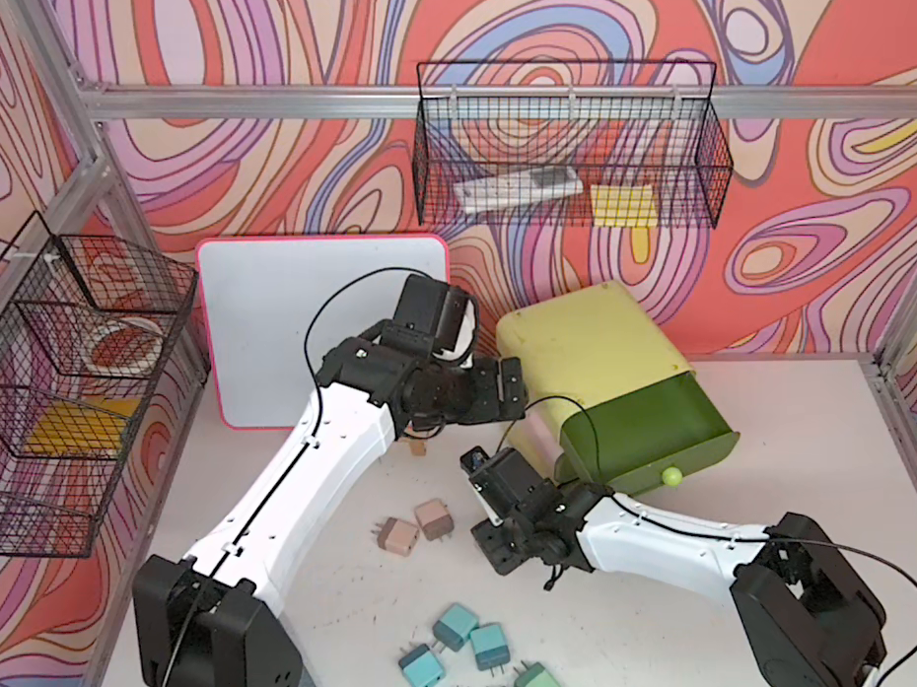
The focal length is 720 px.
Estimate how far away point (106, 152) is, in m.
0.941
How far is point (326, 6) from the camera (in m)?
0.843
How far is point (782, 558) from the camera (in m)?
0.578
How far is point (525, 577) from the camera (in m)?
0.981
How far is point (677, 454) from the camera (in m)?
0.839
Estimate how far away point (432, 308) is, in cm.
63.2
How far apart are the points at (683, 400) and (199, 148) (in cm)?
72.9
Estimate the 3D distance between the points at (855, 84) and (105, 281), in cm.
102.0
